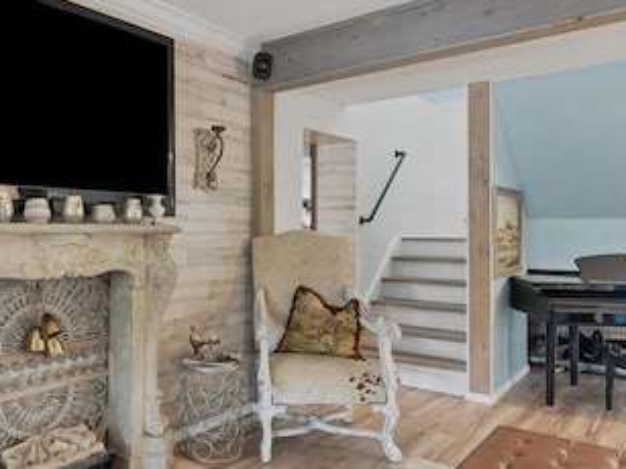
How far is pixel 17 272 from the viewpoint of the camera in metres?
2.12

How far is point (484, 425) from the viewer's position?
407 cm

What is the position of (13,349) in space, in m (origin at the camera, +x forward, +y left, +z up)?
(2.37, 1.38, -0.54)

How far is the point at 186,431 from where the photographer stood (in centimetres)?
333

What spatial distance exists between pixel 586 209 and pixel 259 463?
13.3 ft

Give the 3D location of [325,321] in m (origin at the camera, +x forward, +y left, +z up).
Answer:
(3.52, -0.04, -0.53)

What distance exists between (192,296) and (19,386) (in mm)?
1210

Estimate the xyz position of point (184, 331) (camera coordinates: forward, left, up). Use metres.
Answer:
(3.33, 0.80, -0.59)

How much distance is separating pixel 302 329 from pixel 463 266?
262 centimetres

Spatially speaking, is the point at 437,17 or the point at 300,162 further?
the point at 300,162

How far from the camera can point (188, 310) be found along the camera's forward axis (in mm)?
3365

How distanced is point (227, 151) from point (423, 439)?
7.12 ft

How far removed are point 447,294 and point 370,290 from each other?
0.81 metres

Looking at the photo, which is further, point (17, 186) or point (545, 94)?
point (545, 94)

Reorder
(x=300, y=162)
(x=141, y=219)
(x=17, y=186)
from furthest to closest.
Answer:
(x=300, y=162), (x=141, y=219), (x=17, y=186)

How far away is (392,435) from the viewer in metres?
3.55

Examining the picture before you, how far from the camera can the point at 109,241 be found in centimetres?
256

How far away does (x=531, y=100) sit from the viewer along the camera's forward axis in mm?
4882

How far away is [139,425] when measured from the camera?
277cm

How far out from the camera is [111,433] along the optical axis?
2.80m

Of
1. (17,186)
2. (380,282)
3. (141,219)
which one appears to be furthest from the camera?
(380,282)

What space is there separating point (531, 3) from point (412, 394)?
2.89 meters

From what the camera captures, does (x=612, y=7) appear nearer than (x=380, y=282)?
Yes
